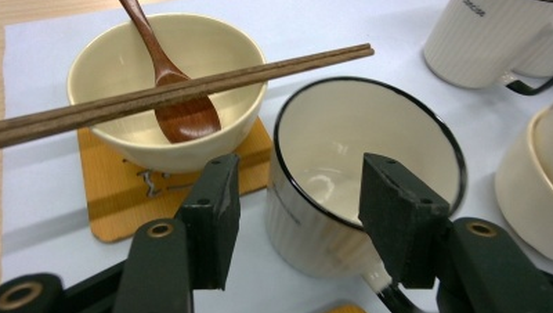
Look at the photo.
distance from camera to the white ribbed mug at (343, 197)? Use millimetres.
213 millimetres.
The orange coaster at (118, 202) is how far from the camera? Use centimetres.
Somewhere near 20.6 centimetres.
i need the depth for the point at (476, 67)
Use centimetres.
It's 28.5 centimetres away.
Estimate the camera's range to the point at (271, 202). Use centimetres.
16.6 centimetres or so.
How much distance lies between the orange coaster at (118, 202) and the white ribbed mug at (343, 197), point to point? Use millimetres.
About 157 millimetres apart.
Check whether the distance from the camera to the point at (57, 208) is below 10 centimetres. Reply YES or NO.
NO.
